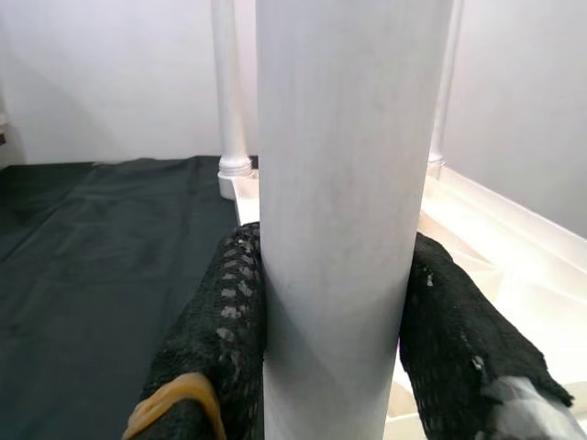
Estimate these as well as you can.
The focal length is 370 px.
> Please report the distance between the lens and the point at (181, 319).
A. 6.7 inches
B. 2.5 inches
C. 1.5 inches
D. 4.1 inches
B
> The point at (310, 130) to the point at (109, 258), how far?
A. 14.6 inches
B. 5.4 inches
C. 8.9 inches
A
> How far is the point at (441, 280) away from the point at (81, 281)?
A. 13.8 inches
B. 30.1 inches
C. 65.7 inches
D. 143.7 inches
A
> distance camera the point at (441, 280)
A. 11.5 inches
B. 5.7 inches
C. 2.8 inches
C
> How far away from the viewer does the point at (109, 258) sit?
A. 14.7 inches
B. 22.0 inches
A
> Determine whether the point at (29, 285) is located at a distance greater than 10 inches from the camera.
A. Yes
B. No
A
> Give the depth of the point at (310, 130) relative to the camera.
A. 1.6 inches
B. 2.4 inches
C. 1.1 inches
B
